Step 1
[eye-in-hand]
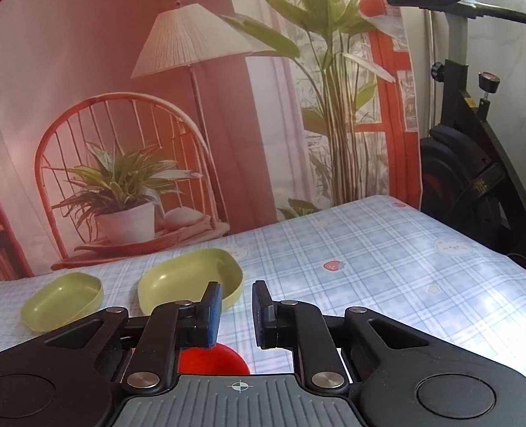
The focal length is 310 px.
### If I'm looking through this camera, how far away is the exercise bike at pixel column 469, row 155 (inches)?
25.1

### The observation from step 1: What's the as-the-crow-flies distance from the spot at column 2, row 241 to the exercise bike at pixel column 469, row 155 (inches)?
47.2

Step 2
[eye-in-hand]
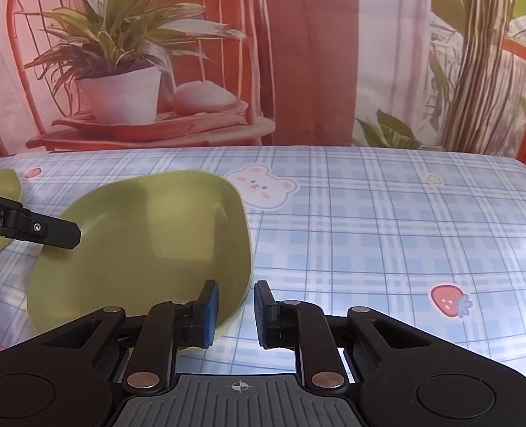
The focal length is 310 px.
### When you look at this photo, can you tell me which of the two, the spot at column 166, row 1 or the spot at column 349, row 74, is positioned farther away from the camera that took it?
spot at column 349, row 74

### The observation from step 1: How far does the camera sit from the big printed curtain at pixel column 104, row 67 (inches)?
20.4

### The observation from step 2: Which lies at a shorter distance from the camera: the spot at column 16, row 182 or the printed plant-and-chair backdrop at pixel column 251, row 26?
spot at column 16, row 182

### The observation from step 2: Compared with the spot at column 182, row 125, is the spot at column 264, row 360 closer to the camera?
yes

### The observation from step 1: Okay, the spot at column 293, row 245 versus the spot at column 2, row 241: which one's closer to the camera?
spot at column 293, row 245

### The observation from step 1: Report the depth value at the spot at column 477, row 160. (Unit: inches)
24.2

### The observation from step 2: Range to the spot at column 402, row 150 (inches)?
12.0

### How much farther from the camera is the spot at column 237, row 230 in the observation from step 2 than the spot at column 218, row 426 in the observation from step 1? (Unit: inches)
5.5

